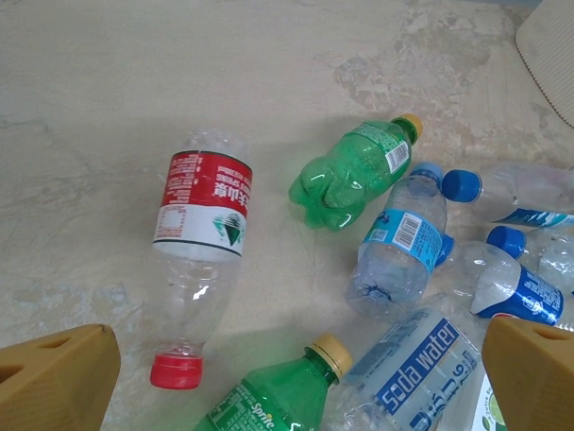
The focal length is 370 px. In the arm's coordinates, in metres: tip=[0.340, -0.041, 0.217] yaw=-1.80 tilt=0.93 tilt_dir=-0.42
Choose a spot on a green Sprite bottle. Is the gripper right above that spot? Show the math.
Green Sprite bottle: at (278, 394)
Spot straight below the gripper: (228, 364)
Error right in the picture ≈ 0.028 m
Error up in the picture ≈ -0.018 m
Picture right, in the arm's axes = (cos(yaw), sin(yaw)) = (cos(-1.80), sin(-1.80)) = (-0.227, -0.974)
Picture up, in the arm's axes = (-sin(yaw), cos(yaw)) = (0.974, -0.227)
Move = error right × picture right + error up × picture up = 0.028 × (-0.227, -0.974) + (-0.018) × (0.974, -0.227) = (-0.024, -0.023) m
Target = tip + move = (0.340, -0.041) + (-0.024, -0.023) = (0.316, -0.064) m
Distance to move = √((-0.024)² + (-0.023)²) = 0.033 m
Lined up (within 0.02 m)? 0.033 ≥ 0.02, so no
